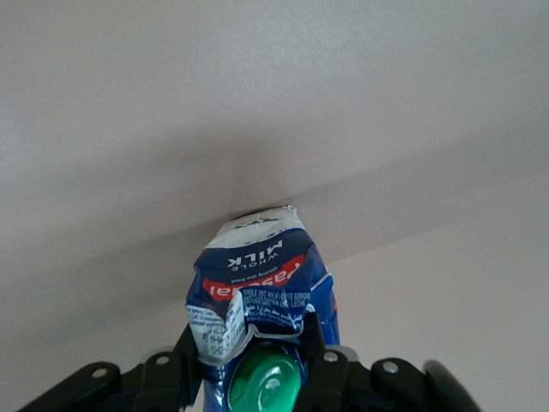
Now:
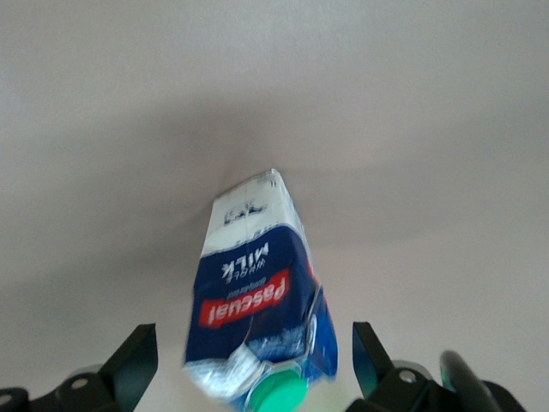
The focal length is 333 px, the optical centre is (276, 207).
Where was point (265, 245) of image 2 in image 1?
moved
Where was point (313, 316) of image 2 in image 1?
moved
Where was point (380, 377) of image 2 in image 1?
on the gripper
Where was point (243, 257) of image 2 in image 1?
moved
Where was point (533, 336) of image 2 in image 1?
out of view
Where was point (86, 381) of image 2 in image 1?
on the gripper
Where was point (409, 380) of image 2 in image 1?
on the gripper
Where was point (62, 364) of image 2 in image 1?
out of view
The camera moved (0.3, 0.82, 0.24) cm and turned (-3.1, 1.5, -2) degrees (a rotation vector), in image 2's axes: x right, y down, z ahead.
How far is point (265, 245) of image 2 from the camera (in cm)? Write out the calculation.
In image 1: it moved, so can't triangulate
Depth by eye: about 22.4 cm
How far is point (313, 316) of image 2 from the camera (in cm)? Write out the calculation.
In image 1: it moved, so can't triangulate
Depth by eye: about 17.6 cm
